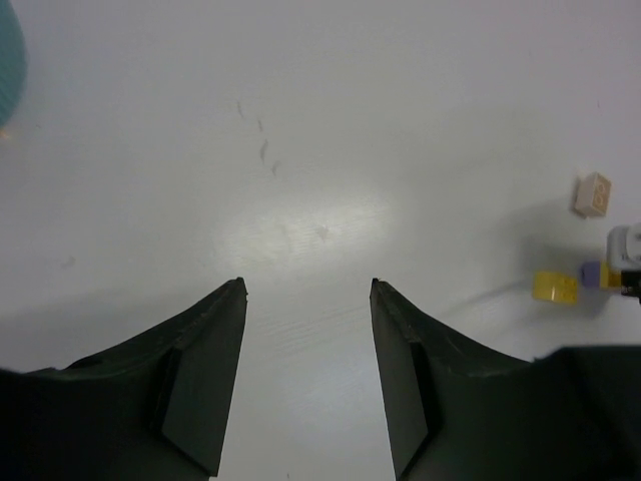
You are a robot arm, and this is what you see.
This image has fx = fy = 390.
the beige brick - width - 0.043 meters
